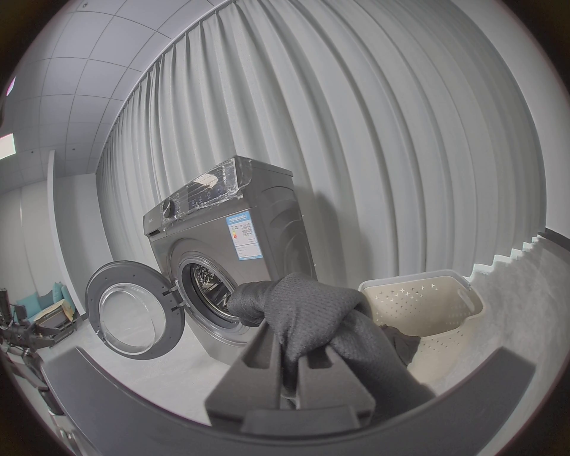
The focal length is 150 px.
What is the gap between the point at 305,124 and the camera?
752 mm

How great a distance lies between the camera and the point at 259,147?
88.1 cm

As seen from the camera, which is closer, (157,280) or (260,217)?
(260,217)

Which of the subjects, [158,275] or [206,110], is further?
[206,110]

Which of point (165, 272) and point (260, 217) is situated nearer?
point (260, 217)

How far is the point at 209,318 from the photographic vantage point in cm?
56.1

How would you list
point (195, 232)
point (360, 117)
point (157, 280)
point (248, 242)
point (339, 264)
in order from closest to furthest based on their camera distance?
point (248, 242) < point (195, 232) < point (157, 280) < point (360, 117) < point (339, 264)

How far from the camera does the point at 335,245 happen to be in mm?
865

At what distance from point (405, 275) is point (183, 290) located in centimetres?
118.6

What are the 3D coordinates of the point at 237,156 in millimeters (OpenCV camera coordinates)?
(-110, -165, 329)

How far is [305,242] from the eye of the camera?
0.675 meters

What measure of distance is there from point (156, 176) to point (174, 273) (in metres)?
1.150

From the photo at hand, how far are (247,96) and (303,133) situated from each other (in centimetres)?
49.5

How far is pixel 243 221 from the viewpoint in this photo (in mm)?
348

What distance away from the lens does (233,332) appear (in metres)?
0.490

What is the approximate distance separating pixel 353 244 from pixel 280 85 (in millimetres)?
1101

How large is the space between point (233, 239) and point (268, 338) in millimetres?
330

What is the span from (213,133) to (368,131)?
966 millimetres

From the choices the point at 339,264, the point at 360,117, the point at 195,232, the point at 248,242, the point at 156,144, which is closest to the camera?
the point at 248,242

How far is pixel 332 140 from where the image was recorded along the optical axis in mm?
757

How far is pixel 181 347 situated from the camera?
75.7 cm

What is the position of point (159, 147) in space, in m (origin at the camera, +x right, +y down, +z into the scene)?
(-1.194, -0.759, 1.103)

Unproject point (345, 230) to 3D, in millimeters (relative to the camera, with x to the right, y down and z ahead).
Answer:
(328, 18, 812)
